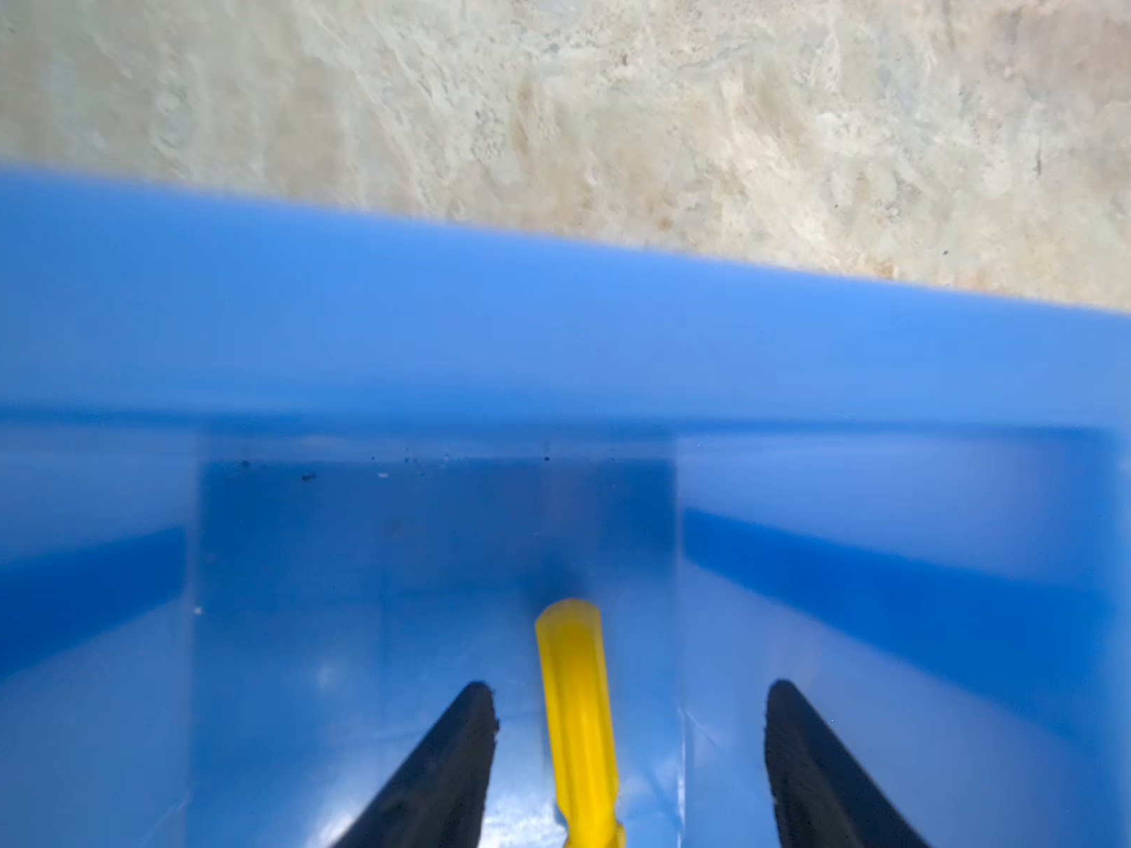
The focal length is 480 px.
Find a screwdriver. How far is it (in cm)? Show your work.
Position in the image: (578, 719)
Edges: (548, 729), (612, 721)
Apparent size = sqrt((612 - 548)^2 + (729 - 721)^2) = 64 px
Actual size: about 1.6 cm
Distance = focal length * actual size / apparent size = 480 * 1.6 / 64 = 12.0 cm
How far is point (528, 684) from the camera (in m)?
0.135
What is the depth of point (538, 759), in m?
0.136
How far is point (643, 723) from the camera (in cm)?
14.5
